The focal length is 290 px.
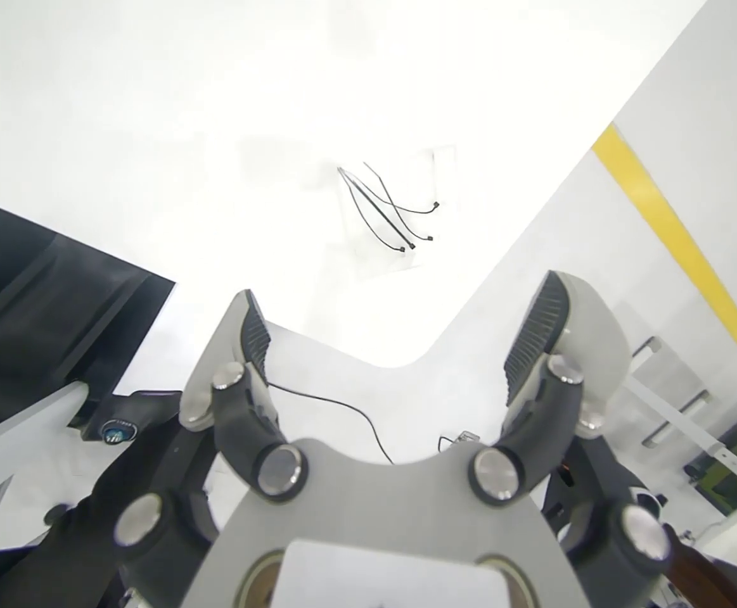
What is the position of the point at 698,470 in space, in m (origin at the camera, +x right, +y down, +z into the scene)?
(2.107, 1.053, 1.765)

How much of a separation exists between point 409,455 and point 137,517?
1560 mm

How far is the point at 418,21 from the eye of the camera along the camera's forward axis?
18.6cm

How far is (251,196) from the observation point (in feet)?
0.765

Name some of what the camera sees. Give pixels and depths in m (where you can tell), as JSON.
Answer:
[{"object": "thin black cable", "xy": [338, 402]}, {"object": "white table", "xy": [151, 86], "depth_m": 0.192}]

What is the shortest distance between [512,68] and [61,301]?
0.820 m

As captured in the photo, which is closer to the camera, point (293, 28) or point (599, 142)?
point (293, 28)

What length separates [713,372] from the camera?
1.444m

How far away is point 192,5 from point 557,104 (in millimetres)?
290

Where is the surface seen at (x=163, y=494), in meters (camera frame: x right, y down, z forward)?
(-0.046, 0.042, 0.074)

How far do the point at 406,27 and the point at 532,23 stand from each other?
0.343ft

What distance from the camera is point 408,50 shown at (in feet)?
0.636

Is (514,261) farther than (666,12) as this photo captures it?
Yes

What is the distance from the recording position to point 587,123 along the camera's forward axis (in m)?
0.231

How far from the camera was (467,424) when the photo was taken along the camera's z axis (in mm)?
1412

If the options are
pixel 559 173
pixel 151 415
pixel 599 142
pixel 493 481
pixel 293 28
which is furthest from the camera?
pixel 599 142

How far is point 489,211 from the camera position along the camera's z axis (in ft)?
0.856

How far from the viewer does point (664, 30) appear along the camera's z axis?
0.200 meters
